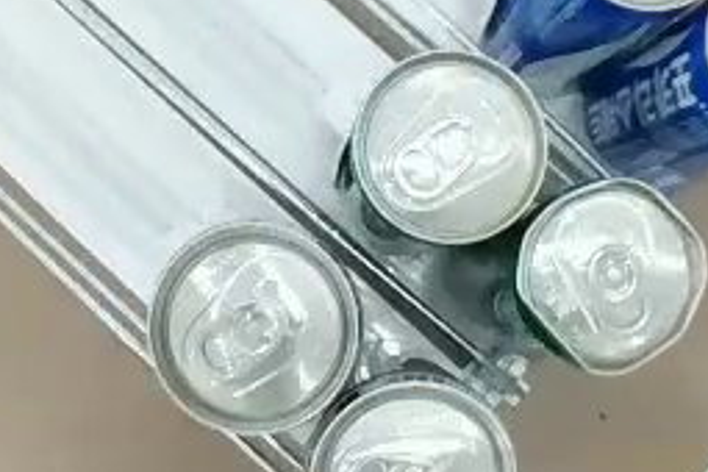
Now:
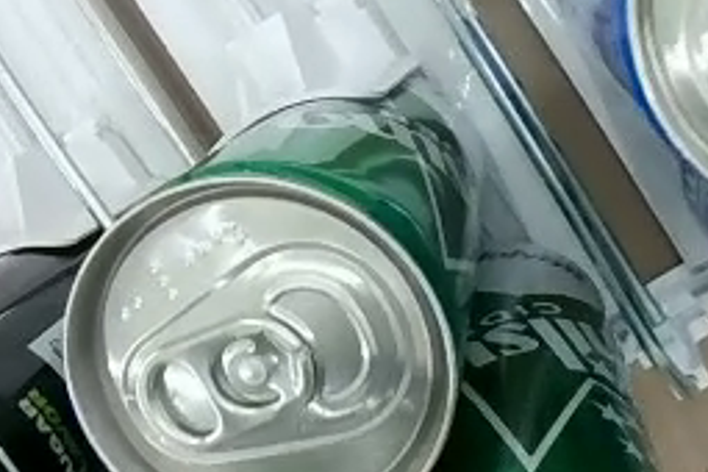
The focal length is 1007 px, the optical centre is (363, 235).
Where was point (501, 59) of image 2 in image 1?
hidden
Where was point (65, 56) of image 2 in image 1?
[184, 171]
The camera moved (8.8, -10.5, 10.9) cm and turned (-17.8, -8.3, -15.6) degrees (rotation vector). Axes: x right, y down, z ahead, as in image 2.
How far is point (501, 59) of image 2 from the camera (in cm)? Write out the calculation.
Same point in image 1: hidden, so can't triangulate
Depth ~ 24.2 cm
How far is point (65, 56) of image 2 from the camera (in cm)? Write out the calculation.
Same point in image 1: (184, 171)
Lens distortion: too large to triangulate
Depth ~ 25.5 cm
